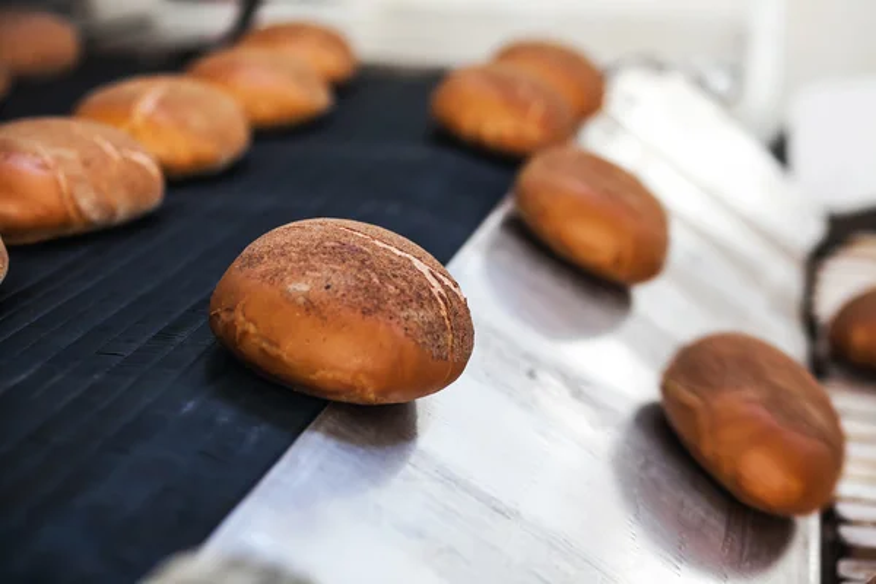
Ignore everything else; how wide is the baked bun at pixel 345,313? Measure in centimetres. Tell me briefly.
The estimated width of the baked bun at pixel 345,313 is 9 cm.
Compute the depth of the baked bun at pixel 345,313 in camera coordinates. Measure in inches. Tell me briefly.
The baked bun at pixel 345,313 lies at roughly 25 in from the camera.
